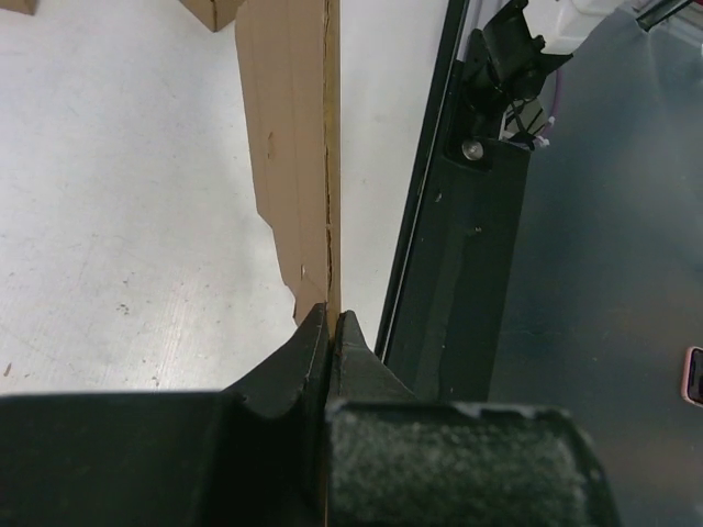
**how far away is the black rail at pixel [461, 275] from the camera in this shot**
536 mm.

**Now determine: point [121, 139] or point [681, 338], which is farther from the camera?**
Point [681, 338].

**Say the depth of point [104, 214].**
443 mm.

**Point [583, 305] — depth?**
575 mm.

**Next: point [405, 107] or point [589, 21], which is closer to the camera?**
Point [589, 21].

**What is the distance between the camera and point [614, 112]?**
643 mm.

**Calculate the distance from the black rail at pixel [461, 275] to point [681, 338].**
353 mm.

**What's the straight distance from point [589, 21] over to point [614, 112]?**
298 mm.

